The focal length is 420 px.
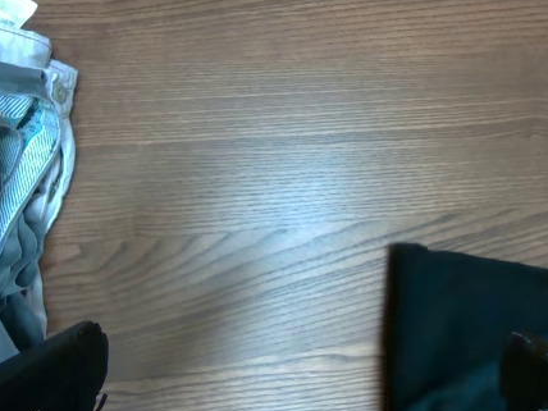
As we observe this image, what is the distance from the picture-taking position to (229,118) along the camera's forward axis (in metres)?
0.41

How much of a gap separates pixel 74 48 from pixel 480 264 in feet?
1.50

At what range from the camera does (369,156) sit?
42.7 centimetres

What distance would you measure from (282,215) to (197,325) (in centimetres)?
12.9

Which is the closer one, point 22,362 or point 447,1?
point 22,362

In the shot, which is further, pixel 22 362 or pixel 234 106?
pixel 234 106

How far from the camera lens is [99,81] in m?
0.40

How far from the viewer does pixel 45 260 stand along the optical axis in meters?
0.38

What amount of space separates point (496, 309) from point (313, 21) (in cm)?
35.3

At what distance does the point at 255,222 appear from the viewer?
40.6cm

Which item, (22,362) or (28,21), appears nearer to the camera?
(22,362)

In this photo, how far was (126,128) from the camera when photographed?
401 mm

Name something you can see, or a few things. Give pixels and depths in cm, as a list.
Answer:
- shirt [471, 339]: 39.5 cm

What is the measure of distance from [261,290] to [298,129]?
0.16 meters

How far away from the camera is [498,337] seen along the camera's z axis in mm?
397

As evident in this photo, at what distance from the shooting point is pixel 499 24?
0.46 m

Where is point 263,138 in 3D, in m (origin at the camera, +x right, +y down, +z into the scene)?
(-0.010, -0.066, 0.415)

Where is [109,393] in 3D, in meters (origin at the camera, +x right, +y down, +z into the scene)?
(-0.143, 0.164, 0.377)
